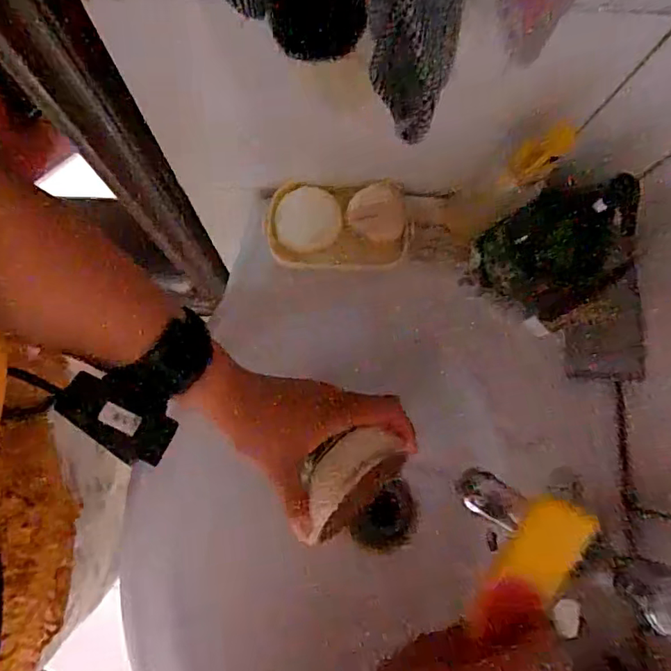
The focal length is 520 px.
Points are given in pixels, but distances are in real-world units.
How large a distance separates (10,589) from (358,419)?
0.785 ft

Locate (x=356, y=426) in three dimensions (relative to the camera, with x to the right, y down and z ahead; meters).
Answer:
(0.014, 0.063, 0.378)

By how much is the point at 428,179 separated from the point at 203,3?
259 millimetres

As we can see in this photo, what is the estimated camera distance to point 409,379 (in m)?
0.513

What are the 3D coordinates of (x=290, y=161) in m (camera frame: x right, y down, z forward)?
(-0.040, -0.157, 0.456)

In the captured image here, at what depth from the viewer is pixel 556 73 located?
343 mm

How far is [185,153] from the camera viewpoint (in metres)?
0.440

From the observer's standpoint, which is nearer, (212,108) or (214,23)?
(214,23)

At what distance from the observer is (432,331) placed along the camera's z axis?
1.643ft

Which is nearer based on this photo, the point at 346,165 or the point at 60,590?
the point at 60,590

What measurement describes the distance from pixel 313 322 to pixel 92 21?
305 mm

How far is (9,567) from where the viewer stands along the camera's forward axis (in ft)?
1.028

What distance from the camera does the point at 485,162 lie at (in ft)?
1.460

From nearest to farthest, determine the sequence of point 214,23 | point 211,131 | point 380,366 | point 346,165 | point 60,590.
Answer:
point 214,23, point 60,590, point 211,131, point 346,165, point 380,366

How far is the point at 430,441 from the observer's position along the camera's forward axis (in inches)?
20.15

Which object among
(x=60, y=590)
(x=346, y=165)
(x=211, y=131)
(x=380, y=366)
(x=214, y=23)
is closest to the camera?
(x=214, y=23)

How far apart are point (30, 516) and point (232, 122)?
0.312m

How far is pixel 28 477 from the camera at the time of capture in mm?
330

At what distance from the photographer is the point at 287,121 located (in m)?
0.402

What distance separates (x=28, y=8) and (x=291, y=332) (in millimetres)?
324

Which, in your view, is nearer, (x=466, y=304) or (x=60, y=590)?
(x=60, y=590)

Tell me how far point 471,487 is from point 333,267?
0.724 feet

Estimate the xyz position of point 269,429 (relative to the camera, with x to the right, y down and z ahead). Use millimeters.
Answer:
(-46, 64, 365)
